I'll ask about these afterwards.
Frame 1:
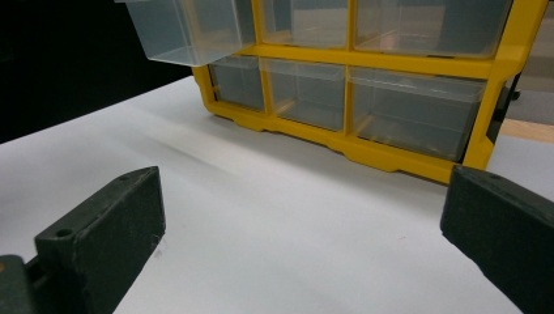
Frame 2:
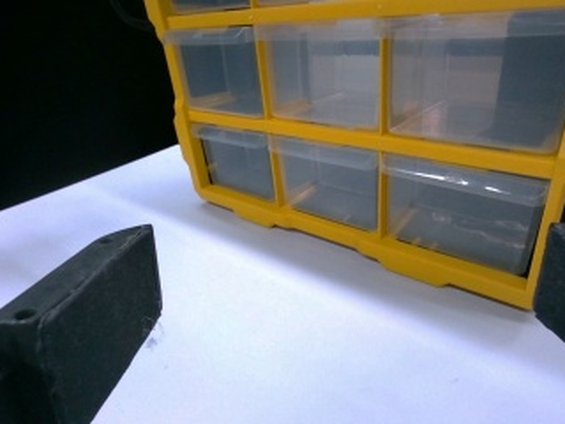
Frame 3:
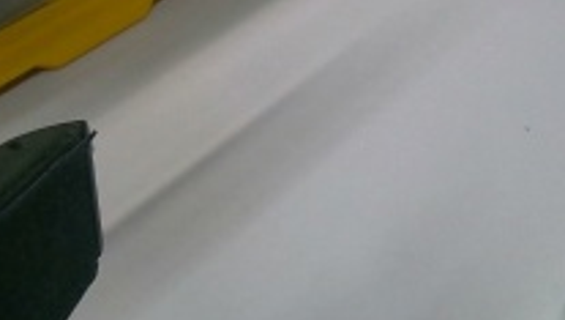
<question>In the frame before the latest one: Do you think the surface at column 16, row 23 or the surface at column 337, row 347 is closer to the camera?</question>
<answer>the surface at column 337, row 347</answer>
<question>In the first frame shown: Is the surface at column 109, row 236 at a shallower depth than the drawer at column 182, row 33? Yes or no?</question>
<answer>yes</answer>
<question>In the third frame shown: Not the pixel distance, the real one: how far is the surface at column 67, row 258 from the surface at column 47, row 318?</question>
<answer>The distance is about 0.8 cm.</answer>
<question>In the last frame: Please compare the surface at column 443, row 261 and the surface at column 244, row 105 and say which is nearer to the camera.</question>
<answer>That's the surface at column 443, row 261.</answer>
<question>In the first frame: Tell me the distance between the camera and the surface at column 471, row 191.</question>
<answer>Somewhere near 8.0 cm.</answer>
